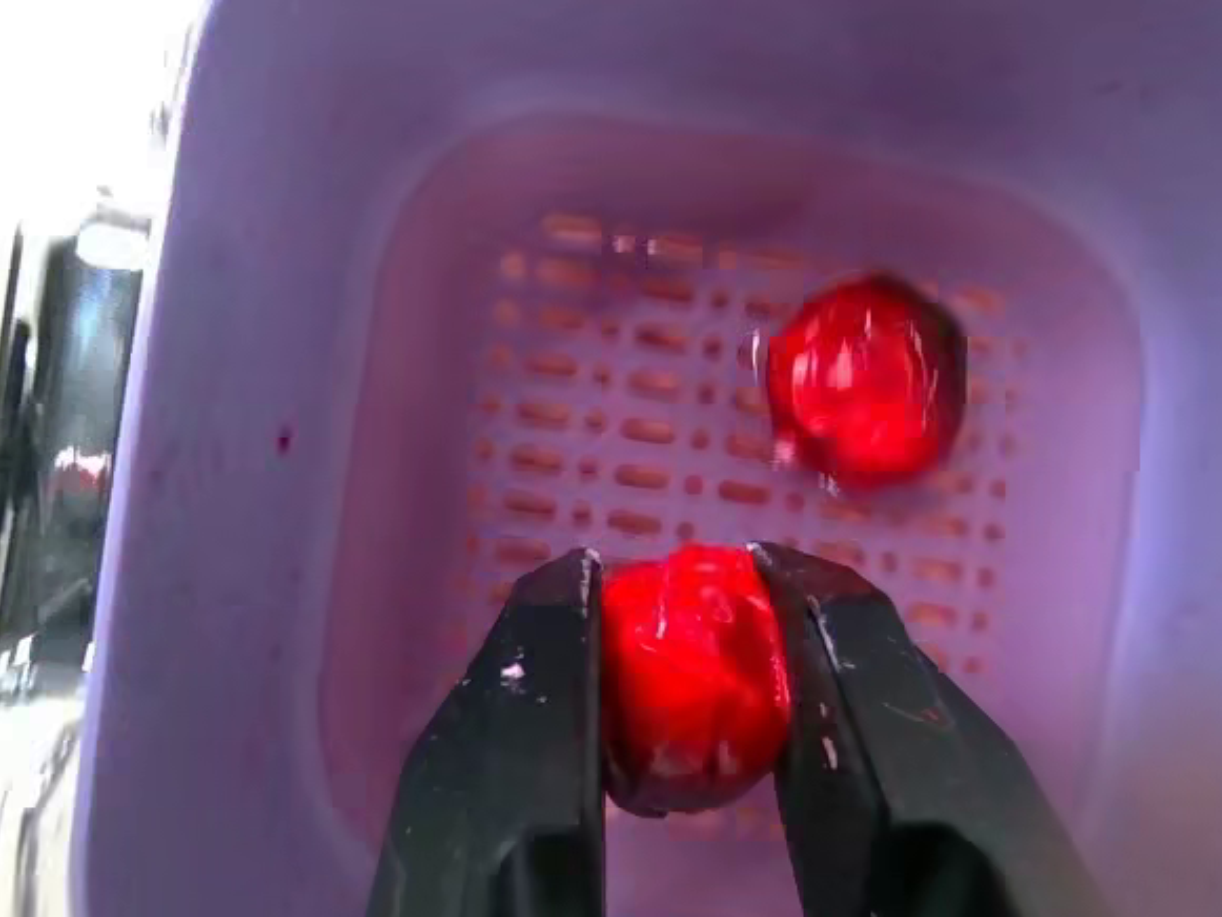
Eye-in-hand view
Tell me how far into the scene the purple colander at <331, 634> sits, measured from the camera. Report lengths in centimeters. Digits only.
13.6
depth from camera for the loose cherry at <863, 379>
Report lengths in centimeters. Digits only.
13.7
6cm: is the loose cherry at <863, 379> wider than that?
No.
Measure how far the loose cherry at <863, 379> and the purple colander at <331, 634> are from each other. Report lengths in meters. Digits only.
0.097
